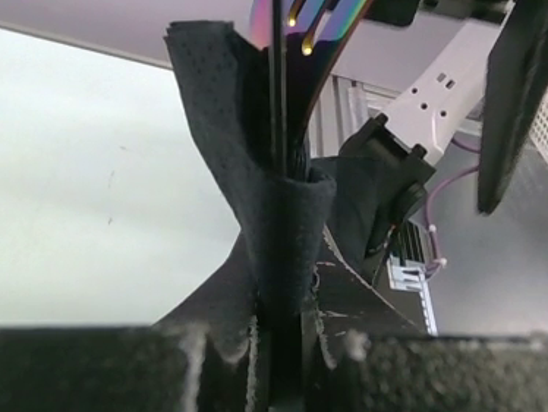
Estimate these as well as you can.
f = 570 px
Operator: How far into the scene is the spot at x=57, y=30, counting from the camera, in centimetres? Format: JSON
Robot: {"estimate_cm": 79.4}
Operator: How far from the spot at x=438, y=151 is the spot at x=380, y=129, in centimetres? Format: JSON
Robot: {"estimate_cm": 5.6}
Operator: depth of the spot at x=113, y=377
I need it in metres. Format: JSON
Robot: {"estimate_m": 0.034}
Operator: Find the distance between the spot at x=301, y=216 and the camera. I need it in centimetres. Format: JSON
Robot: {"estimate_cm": 8.8}
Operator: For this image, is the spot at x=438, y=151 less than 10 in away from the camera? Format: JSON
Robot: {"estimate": false}
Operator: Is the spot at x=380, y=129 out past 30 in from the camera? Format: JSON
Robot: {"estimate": false}
